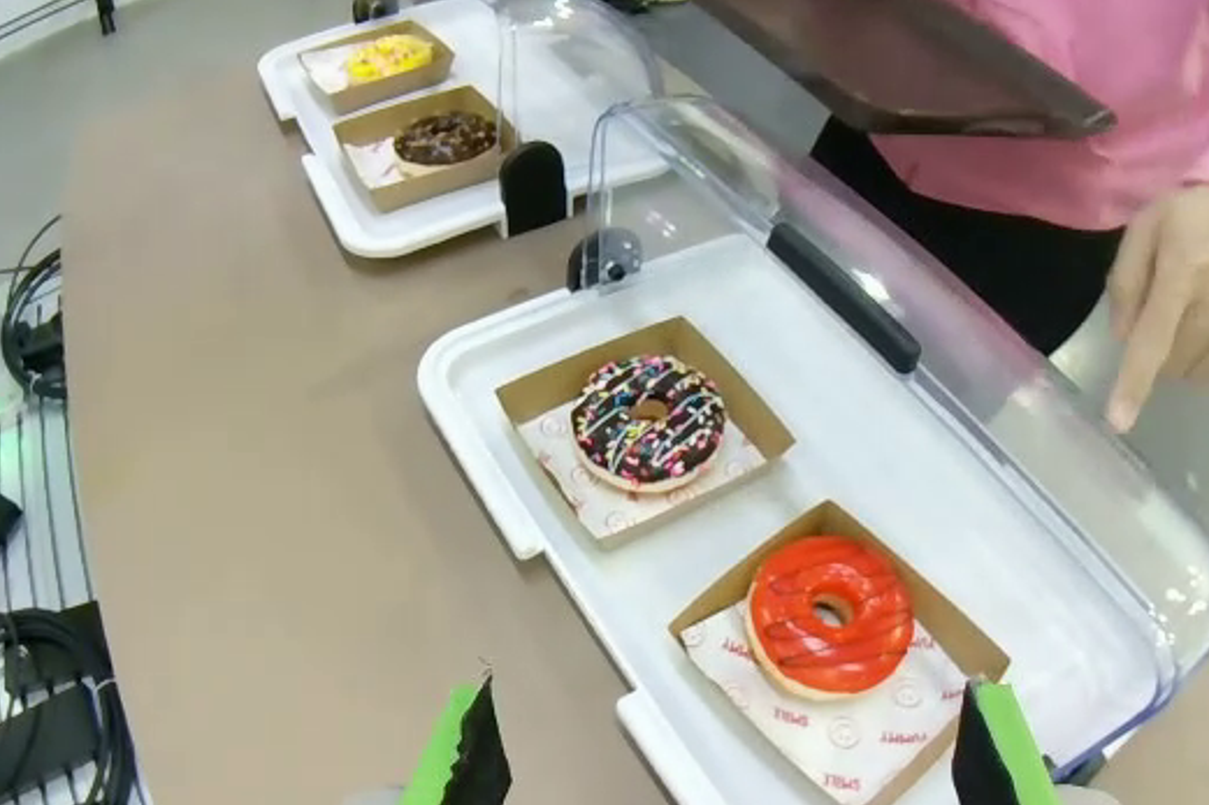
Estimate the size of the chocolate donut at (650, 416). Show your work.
Physical size ~ 9.2 cm
Edges: (572, 423), (725, 423)
Size in pixels = 725 - 572 = 153 px
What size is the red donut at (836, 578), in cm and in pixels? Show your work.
Physical size ~ 8.9 cm
Edges: (748, 617), (913, 617)
Size in pixels = 913 - 748 = 165 px
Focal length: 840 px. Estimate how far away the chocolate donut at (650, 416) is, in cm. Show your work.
Distance = focal length * physical size / size in pixels = 840 * 9.2 / 153 = 50.5 cm
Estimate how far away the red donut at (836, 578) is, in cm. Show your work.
Distance = focal length * physical size / size in pixels = 840 * 8.9 / 165 = 45.3 cm
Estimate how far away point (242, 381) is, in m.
0.53
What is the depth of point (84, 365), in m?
0.53
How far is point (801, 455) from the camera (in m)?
0.54
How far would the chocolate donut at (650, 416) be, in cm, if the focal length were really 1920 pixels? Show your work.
Distance = focal length * physical size / size in pixels = 1920 * 9.2 / 153 = 115.5 cm
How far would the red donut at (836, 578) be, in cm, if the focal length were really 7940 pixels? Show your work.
Distance = focal length * physical size / size in pixels = 7940 * 8.9 / 165 = 428.3 cm
